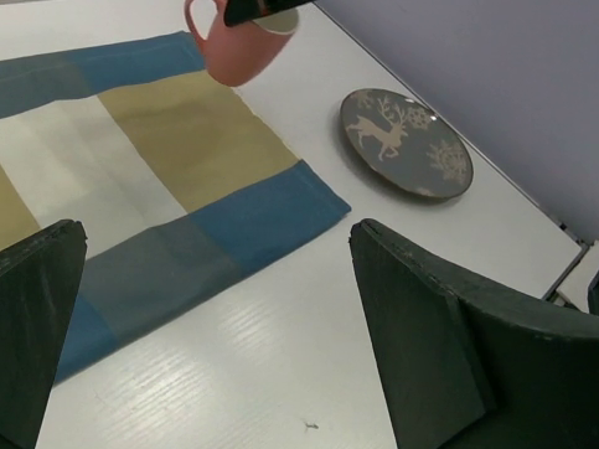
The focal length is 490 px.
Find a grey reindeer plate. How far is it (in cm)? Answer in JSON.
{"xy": [404, 144], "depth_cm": 70.7}
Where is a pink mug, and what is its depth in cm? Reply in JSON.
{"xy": [237, 52], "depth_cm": 50.1}
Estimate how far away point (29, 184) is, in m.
0.475
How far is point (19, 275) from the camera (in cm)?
10.4
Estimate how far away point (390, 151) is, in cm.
68.4
